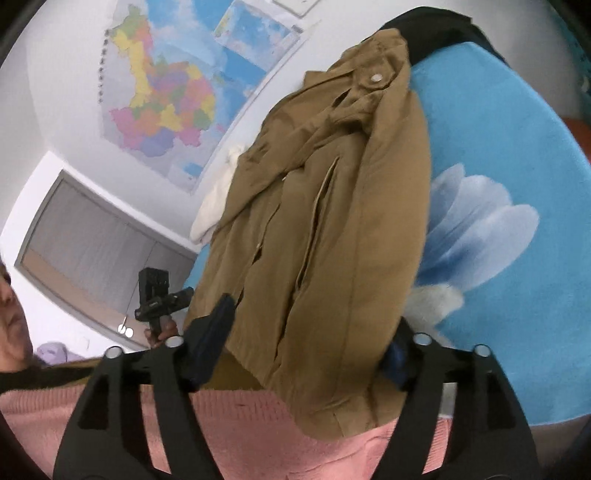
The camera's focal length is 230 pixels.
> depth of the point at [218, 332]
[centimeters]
8.7 cm
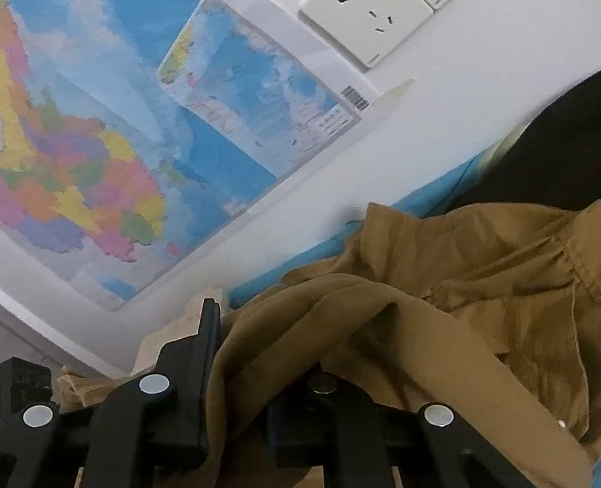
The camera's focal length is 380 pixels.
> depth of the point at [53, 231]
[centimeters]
69.3 cm
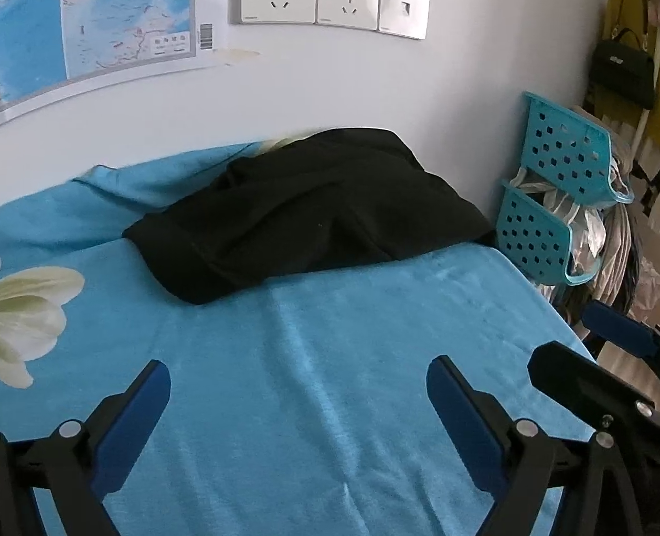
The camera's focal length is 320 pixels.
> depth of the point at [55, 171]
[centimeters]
23.4 cm
